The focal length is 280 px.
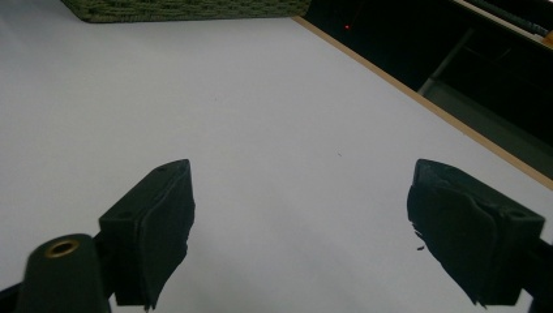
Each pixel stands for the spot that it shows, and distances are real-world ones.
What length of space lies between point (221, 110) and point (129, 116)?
0.072 meters

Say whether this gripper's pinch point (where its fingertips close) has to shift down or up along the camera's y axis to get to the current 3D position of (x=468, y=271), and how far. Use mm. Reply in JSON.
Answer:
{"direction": "down", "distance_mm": 22}

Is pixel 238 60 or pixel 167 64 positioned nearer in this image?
pixel 167 64

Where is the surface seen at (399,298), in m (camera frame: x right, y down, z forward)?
(0.077, 0.088, 0.175)

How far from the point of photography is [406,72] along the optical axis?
4.878 feet

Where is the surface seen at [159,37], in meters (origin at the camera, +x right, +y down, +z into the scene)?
(-0.123, -0.126, 0.299)

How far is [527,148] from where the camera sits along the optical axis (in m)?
1.325

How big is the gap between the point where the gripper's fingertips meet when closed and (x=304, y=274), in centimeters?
8.2

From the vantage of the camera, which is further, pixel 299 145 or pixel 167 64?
pixel 167 64

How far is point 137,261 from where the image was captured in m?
0.061

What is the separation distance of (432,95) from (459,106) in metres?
0.137

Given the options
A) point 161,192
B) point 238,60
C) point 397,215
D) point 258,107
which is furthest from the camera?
point 238,60

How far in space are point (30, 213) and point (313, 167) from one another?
0.590 ft

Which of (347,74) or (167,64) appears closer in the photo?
(167,64)

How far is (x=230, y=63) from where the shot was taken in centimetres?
30.9

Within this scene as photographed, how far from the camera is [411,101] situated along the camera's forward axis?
1.343 feet

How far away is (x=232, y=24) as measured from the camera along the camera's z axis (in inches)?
15.35

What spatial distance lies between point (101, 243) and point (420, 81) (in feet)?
5.419

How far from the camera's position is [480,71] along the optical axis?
1347mm

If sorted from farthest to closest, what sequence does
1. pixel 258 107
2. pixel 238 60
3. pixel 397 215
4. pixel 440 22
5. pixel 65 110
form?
pixel 440 22 → pixel 238 60 → pixel 258 107 → pixel 397 215 → pixel 65 110

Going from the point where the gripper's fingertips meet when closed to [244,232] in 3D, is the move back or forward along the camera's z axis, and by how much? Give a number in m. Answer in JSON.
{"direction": "forward", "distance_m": 0.058}

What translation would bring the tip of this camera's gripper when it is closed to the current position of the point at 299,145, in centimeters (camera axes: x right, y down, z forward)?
(1.1, -1.6, 13.5)

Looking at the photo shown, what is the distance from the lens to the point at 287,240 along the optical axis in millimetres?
177

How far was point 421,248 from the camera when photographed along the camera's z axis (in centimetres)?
20.9

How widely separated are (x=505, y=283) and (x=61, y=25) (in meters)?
0.346

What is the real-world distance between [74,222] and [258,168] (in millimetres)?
116

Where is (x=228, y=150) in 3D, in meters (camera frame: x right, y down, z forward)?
(-0.036, -0.004, 0.215)
